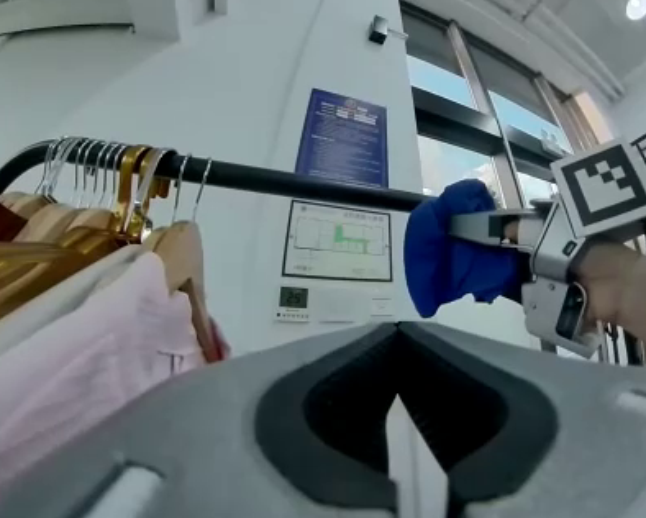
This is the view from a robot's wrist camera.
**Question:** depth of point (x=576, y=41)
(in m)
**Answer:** ~1.36 meters.

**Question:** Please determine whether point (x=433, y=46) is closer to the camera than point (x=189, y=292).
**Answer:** No.

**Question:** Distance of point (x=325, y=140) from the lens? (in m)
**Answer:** ~0.74 meters.

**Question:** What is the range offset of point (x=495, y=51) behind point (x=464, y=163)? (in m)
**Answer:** ~0.59 meters.

